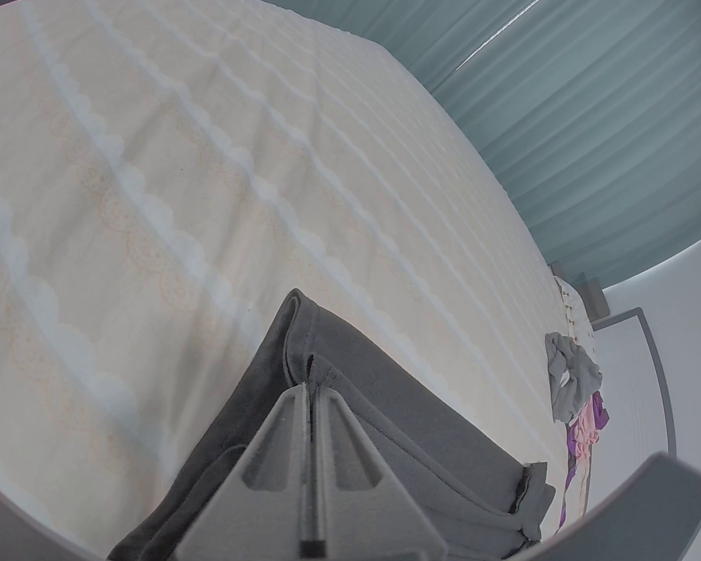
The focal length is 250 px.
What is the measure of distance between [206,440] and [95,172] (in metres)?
0.159

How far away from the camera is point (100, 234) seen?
89mm

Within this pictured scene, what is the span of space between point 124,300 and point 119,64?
21.3 centimetres

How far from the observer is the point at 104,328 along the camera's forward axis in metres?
0.082

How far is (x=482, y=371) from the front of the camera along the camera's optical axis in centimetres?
29.2

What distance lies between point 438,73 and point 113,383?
174.0 centimetres

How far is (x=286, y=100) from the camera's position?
23.1cm

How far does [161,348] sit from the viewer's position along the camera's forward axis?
0.098 meters

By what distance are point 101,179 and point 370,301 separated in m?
0.203

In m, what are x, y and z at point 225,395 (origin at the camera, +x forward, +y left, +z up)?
(0.111, 0.061, -0.059)

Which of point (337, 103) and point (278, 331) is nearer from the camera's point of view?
point (278, 331)

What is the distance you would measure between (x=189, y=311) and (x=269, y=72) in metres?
0.296

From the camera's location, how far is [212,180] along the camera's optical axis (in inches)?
5.68

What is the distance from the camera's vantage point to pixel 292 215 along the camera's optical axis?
180 mm

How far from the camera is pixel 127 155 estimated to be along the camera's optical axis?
4.19 inches

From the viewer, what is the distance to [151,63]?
0.135 metres

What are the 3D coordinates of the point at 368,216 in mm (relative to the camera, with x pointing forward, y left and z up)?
(243, -18, 62)

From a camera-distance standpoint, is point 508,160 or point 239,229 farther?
point 508,160

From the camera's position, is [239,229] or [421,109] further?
[421,109]

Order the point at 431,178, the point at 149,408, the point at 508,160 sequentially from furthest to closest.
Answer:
the point at 508,160, the point at 431,178, the point at 149,408

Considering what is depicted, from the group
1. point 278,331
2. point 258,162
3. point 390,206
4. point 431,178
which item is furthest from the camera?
point 431,178

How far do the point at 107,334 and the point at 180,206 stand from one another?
83mm

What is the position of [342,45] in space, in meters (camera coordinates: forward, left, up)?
(0.491, -0.001, 0.599)
